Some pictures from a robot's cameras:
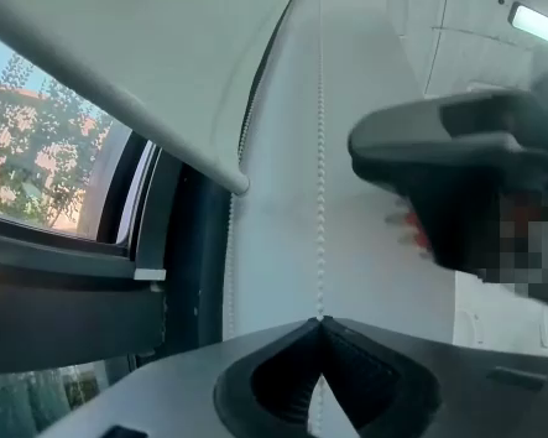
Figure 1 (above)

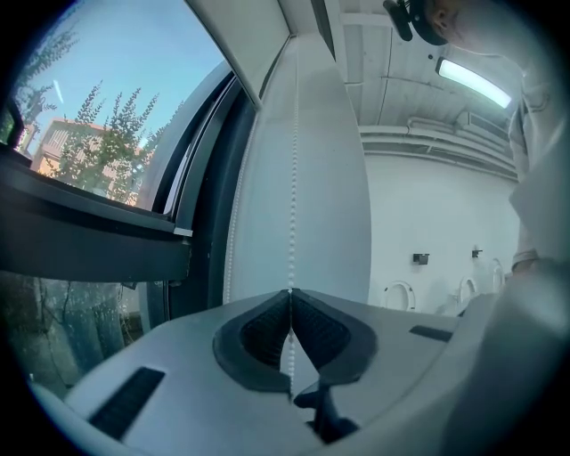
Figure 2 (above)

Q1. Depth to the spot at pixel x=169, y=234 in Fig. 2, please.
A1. 16.5 centimeters.

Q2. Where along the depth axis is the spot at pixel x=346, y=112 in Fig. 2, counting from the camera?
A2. 19.3 centimeters.

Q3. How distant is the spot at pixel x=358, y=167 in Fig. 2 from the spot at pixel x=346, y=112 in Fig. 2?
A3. 13.1 centimeters.

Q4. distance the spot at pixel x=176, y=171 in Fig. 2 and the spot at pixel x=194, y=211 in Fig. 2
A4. 13.3 centimeters.

